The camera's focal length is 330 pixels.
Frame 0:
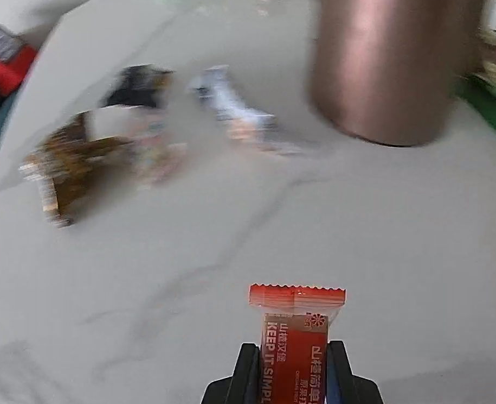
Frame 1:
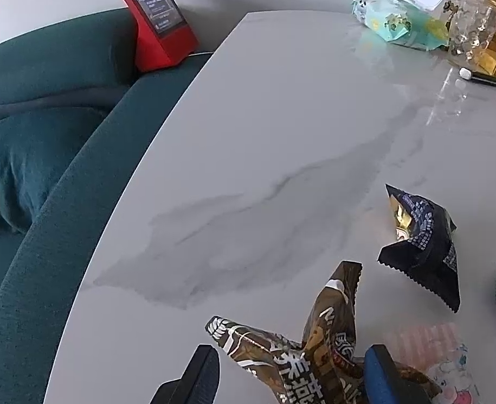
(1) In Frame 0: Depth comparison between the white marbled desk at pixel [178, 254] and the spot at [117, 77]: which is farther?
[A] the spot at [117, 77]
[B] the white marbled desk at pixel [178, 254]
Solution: A
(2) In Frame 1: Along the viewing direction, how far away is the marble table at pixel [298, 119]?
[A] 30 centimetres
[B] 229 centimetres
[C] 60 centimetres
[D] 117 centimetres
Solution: A
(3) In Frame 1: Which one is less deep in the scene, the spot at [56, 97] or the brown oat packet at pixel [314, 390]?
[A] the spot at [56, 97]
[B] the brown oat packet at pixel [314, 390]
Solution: B
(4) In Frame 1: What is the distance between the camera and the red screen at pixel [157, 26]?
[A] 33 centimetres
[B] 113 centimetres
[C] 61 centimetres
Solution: C
